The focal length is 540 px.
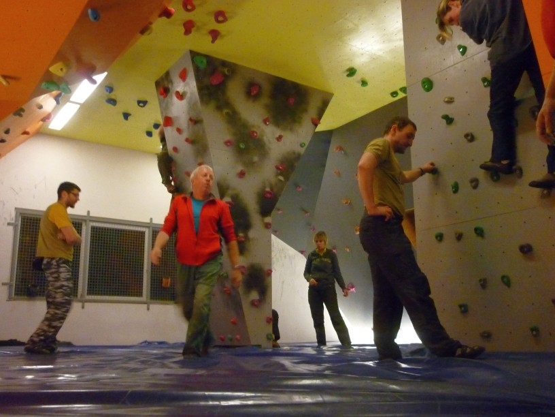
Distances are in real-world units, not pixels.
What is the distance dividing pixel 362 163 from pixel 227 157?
3.55m

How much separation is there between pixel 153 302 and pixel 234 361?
6290 mm

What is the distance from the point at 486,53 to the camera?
12.2ft

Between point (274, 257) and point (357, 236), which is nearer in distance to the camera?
point (357, 236)

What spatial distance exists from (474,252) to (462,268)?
15 centimetres

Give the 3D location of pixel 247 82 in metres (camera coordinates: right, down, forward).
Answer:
(-0.39, -1.61, 6.91)

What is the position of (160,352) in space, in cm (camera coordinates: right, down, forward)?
(-103, 127, 475)

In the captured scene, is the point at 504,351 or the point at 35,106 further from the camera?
the point at 35,106

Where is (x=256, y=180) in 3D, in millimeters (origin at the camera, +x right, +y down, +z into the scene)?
(-258, -351, 6711)

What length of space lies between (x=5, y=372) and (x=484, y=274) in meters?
2.96

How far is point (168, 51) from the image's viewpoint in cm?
650

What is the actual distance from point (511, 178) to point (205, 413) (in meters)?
2.70

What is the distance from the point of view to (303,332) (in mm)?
10023

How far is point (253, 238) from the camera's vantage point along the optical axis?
656 cm

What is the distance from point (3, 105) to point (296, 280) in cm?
617

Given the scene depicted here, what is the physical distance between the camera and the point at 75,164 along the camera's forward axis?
916 centimetres

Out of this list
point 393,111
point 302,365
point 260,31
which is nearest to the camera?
point 302,365

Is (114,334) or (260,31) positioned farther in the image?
(114,334)

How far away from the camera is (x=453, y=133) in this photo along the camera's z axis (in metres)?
3.90

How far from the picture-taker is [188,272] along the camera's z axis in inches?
154

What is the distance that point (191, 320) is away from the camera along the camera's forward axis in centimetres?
382

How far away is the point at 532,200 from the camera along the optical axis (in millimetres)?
3338

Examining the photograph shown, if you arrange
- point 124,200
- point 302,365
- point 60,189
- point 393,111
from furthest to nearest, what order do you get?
point 124,200
point 393,111
point 60,189
point 302,365
